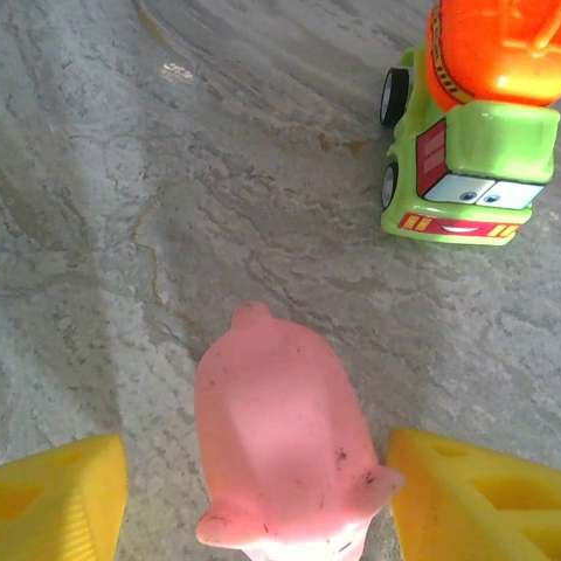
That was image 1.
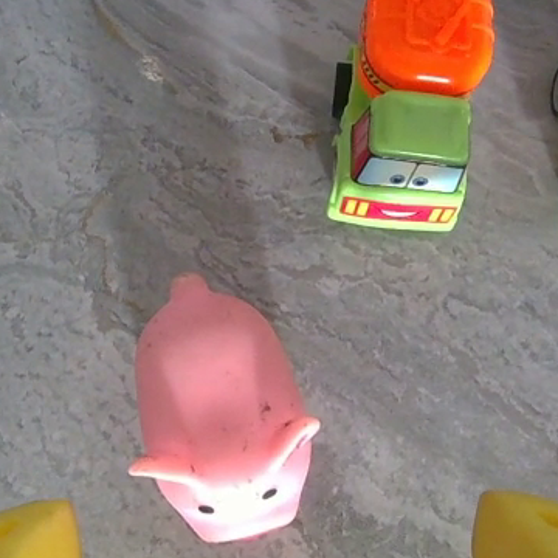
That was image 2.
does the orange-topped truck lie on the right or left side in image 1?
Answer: right
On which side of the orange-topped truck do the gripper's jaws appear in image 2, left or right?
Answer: left
